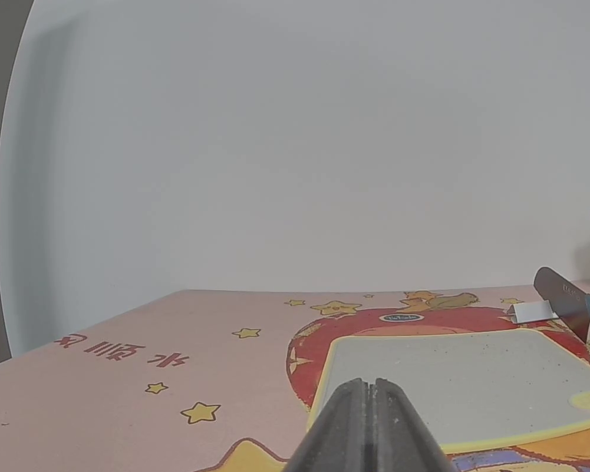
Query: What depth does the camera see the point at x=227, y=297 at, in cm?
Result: approximately 60.5 cm
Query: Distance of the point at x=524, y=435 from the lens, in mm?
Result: approximately 142 mm
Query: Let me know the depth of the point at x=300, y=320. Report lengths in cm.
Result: approximately 44.8 cm
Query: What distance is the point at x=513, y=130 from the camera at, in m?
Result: approximately 0.530 m
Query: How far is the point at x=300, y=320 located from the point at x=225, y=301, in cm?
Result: approximately 18.3 cm
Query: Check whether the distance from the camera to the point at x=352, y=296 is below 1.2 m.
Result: yes
